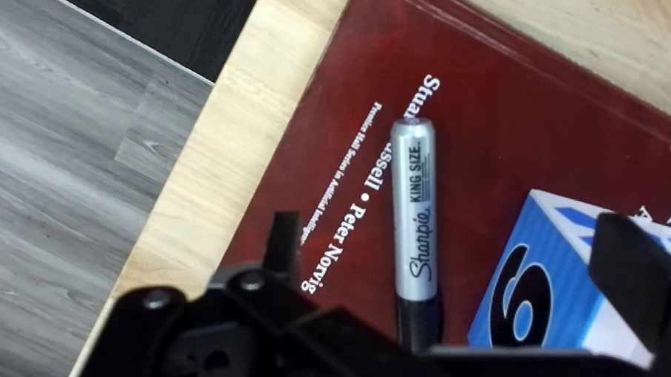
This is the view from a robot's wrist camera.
point (385, 66) camera depth: 0.25 metres.
closest between point (494, 49) and point (0, 3): Point (494, 49).
point (507, 302) observed depth: 0.26 metres.
